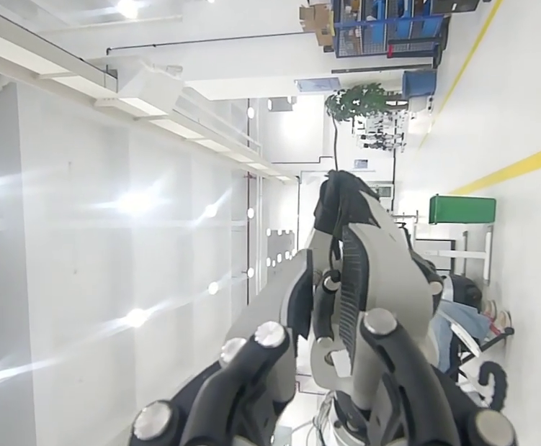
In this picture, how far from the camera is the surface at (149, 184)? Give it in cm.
597.1 cm
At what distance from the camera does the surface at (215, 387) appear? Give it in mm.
77 mm
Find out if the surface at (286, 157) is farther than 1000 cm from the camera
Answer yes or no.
no
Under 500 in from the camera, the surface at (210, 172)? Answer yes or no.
yes
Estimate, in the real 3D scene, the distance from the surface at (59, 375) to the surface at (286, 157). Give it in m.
5.863 m
